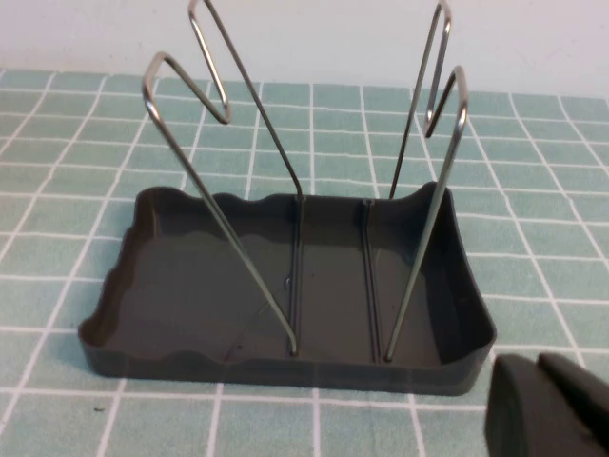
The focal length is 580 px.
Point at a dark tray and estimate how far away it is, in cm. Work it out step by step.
Pixel: (183, 313)
Endpoints: (112, 270), (477, 291)
Size in pixels = sqrt((477 - 112)^2 + (291 - 270)^2) = 366 px
Actual size ≈ 21.5 cm
Distance = focal length * actual size / size in pixels = 580 * 21.5 / 366 = 34.1 cm
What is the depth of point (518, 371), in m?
0.10
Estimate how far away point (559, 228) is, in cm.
43.1
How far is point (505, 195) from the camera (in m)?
0.46
